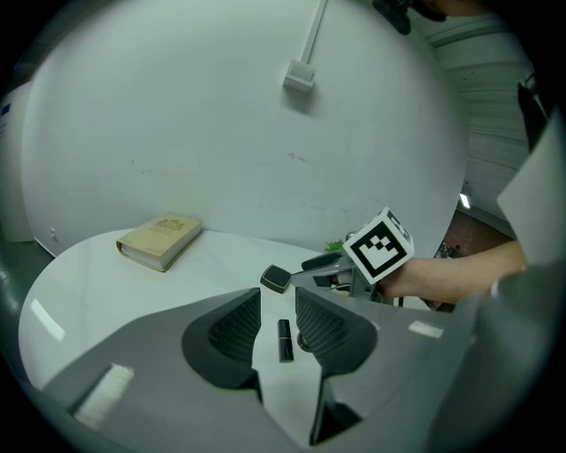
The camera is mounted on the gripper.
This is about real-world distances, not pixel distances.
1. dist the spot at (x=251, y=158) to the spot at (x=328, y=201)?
12.8 inches.
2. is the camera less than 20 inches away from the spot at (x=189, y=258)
Yep.
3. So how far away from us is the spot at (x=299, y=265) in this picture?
16.5 inches.
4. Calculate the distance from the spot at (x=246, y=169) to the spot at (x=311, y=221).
12.1 inches.
